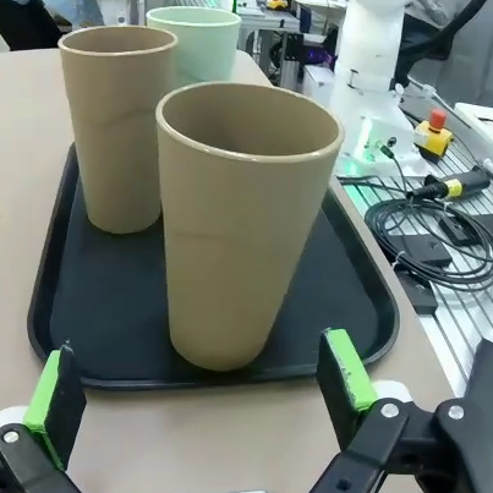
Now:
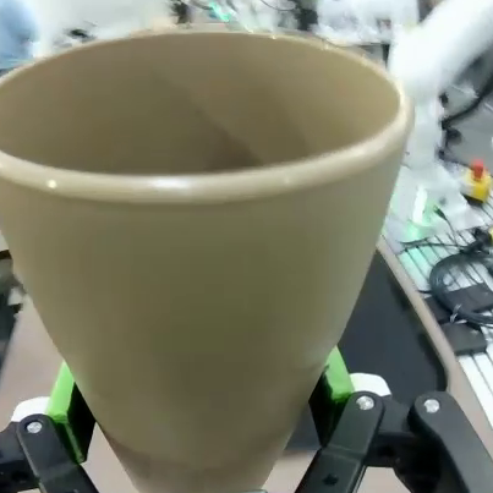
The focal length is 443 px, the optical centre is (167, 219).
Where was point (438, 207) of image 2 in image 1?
[385, 145]
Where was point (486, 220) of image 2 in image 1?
[440, 175]
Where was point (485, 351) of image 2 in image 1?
[432, 313]
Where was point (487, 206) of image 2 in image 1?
[442, 163]
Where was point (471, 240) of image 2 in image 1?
[421, 187]
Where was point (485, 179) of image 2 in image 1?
[443, 131]
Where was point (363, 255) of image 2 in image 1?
on the gripper
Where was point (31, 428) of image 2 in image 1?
on the gripper
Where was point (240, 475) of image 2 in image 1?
on the gripper
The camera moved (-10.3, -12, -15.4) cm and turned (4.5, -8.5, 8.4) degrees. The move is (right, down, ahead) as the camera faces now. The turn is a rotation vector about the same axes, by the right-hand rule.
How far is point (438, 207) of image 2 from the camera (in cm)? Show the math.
In image 1: (385, 145)
Lens distortion: too large to triangulate
Depth ~ 84.8 cm
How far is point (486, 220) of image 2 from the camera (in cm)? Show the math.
In image 1: (440, 175)
Lens distortion: too large to triangulate
Depth ~ 82.2 cm
